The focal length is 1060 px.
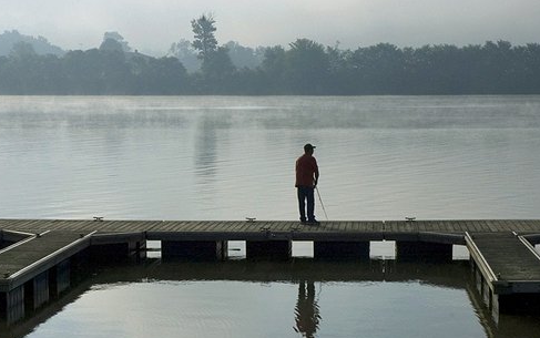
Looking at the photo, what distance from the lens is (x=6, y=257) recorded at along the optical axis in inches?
705

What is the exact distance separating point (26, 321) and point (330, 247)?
23.2ft

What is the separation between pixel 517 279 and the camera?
15787 millimetres

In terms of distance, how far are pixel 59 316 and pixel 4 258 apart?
1628mm

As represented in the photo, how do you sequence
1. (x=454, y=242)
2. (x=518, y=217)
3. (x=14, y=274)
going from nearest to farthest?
(x=14, y=274), (x=454, y=242), (x=518, y=217)

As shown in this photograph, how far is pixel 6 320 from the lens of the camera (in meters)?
16.1

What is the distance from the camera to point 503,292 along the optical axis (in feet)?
51.1

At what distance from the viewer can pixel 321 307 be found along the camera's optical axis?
17.3 meters

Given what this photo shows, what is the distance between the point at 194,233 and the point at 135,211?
1022 centimetres

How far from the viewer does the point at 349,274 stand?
20.0 m

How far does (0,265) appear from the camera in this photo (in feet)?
56.4

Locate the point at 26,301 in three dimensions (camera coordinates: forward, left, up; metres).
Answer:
(17.45, 3.98, -2.17)

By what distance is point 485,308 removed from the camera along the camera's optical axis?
55.2ft

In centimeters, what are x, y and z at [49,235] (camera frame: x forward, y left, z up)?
(2035, 419, -127)

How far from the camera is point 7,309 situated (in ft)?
53.2

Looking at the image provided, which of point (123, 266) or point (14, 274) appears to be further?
point (123, 266)

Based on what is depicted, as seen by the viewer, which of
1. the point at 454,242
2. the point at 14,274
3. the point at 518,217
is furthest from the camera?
the point at 518,217

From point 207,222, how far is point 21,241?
401 cm

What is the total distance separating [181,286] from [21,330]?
384 cm

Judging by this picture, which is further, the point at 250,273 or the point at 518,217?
the point at 518,217

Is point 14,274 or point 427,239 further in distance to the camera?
point 427,239

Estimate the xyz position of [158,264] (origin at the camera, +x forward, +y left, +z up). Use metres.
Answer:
(21.12, 2.22, -1.89)

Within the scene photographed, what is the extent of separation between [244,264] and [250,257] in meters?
0.46
